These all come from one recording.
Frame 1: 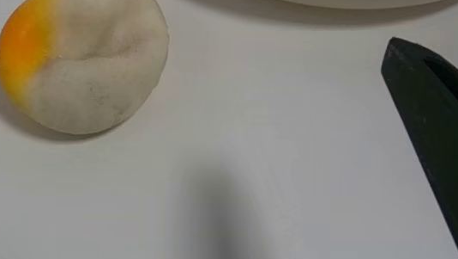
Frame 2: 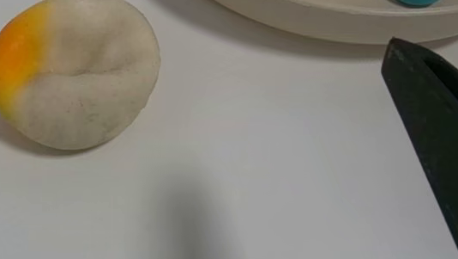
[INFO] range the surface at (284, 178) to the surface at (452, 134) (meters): 0.118
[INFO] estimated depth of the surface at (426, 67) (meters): 0.114
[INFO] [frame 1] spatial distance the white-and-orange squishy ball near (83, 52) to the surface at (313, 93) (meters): 0.093
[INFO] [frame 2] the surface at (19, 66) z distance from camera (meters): 0.196
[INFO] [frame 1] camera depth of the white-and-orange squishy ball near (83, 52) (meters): 0.209
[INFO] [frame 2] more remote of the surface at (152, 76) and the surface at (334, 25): surface at (334, 25)
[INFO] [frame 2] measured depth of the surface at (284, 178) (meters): 0.219
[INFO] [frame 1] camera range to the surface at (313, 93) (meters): 0.231
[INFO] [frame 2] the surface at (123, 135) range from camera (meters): 0.222
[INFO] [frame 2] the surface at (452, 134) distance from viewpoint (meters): 0.103
